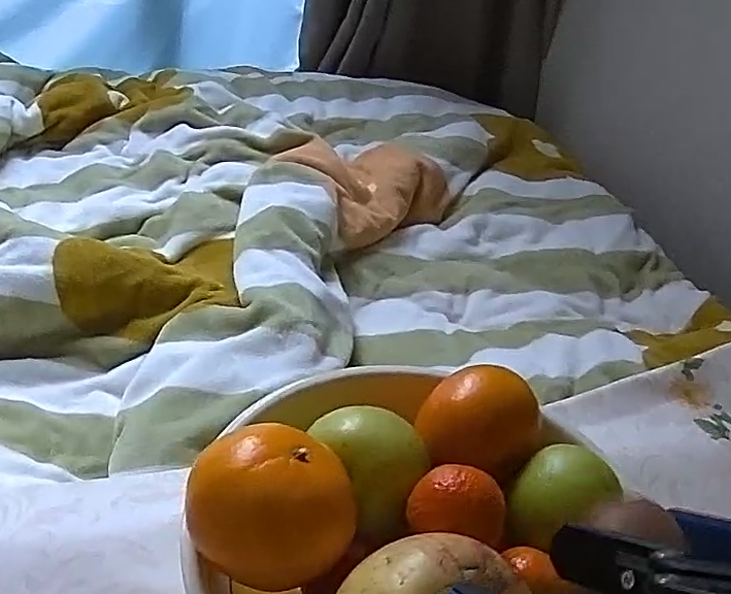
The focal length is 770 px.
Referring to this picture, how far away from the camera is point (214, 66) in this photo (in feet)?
4.792

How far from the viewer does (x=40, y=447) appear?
52.6 centimetres

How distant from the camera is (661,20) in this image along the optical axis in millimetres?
1112

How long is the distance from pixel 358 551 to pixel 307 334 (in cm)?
34.0

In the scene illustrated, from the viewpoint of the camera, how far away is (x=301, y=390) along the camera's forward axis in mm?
323

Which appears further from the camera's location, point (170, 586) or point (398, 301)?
point (398, 301)

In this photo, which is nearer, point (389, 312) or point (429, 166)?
point (389, 312)

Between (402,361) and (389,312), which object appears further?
(389,312)

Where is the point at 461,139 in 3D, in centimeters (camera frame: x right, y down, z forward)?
(14.0, -22.3, 107.3)

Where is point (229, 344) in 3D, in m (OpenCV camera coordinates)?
(-0.102, 0.036, 0.574)

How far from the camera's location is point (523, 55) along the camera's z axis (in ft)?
4.615

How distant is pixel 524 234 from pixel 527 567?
70.4 cm

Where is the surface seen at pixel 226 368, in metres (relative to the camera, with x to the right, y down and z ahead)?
(-0.102, 0.052, 0.556)

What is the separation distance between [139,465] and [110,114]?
26.68 inches

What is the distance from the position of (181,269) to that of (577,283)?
443 millimetres

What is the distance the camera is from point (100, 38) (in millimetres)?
1327

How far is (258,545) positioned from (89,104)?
911 millimetres

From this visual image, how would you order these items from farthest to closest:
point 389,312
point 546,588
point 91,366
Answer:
point 389,312, point 91,366, point 546,588

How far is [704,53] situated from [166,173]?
80.0 centimetres

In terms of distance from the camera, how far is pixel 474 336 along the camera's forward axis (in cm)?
75.2

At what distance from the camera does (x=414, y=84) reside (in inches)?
52.86

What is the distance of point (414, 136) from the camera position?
3.457ft

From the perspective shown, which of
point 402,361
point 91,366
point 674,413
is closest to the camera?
point 674,413
